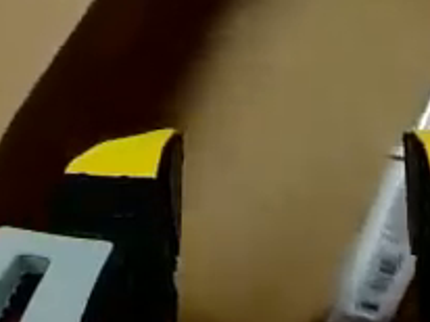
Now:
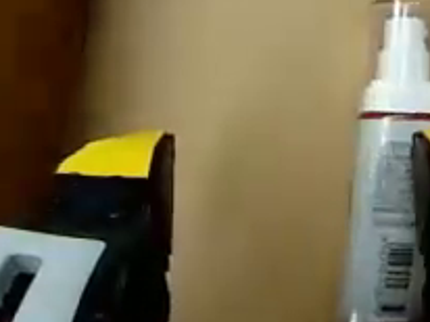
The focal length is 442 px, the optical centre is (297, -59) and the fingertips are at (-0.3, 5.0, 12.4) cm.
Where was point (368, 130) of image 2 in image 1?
[393, 169]
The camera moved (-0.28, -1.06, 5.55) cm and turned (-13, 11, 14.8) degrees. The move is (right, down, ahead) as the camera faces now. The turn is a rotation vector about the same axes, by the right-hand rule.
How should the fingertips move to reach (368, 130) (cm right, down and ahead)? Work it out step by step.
Match in image 1: (393, 169)
Lens distortion: too large to triangulate
Depth ≈ 13.4 cm
Right of the camera ≈ 2.3 cm
Down from the camera ≈ 6.2 cm
From the fingertips = (right, down, depth) - fingertips = (2.3, 6.2, 13.4) - (-0.3, 5.0, 12.4) = (2.6, 1.2, 1.0) cm
Between the fingers? maybe
